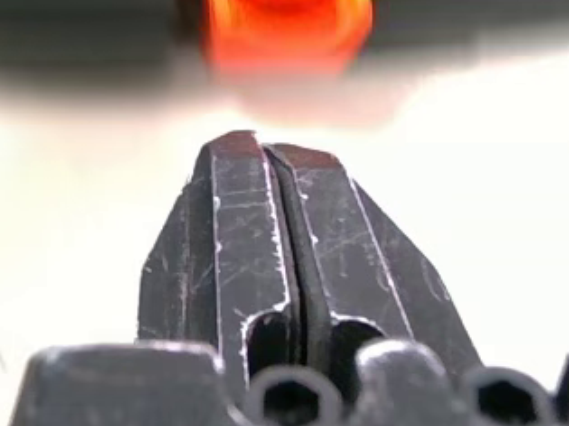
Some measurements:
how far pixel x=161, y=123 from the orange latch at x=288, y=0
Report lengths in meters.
around 0.044 m
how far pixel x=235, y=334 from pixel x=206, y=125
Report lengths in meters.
around 0.110 m
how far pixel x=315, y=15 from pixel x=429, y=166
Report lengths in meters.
around 0.051 m
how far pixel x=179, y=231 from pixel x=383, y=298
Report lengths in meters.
around 0.022 m
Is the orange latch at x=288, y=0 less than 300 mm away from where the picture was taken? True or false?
true
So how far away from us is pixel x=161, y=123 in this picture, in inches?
around 6.5 in
